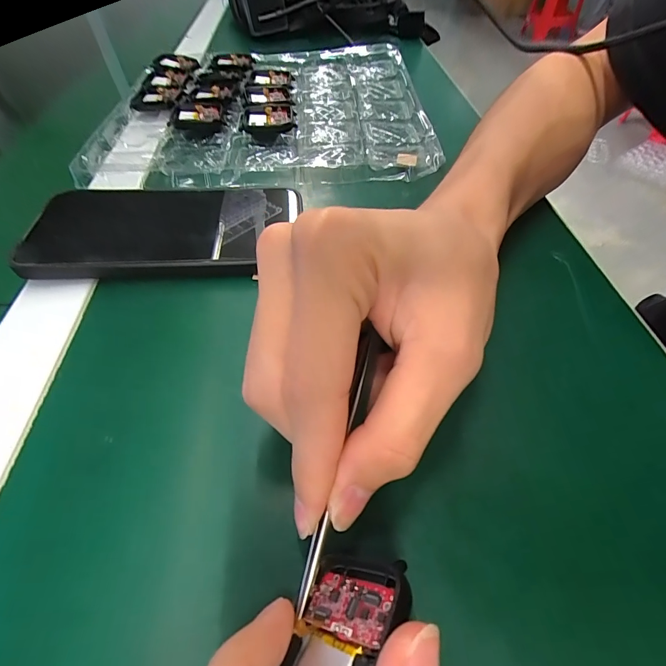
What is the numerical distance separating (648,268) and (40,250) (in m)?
1.761

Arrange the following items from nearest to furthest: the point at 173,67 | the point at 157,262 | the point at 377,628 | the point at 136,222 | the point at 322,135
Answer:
the point at 377,628 < the point at 157,262 < the point at 136,222 < the point at 322,135 < the point at 173,67

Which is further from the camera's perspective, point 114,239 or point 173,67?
point 173,67

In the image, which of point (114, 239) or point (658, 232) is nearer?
point (114, 239)

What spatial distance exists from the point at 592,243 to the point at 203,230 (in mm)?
1664

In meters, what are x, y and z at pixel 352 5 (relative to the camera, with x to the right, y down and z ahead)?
(0.027, -0.440, 0.490)

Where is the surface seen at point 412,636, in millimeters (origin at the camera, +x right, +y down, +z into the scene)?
(19, 71, 86)

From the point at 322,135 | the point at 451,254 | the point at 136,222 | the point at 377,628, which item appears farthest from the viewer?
the point at 322,135

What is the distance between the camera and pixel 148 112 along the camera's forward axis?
343mm

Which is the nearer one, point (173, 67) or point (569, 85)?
point (569, 85)

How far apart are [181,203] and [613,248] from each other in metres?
1.614

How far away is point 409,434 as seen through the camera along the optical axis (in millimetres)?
112

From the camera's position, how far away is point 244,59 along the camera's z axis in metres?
0.409

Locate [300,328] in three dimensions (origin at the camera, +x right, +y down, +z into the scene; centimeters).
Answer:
(-1.0, -0.1, 10.9)

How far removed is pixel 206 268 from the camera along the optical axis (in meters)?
0.207

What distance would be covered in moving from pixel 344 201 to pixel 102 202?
6.59 inches

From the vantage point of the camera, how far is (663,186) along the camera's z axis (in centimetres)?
151.4

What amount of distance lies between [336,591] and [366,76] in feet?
1.536

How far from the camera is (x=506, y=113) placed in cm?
24.0

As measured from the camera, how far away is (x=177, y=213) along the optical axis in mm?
235

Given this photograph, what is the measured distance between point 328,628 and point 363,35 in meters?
0.693

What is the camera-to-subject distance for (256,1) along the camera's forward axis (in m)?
0.479

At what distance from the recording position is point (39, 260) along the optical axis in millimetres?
198
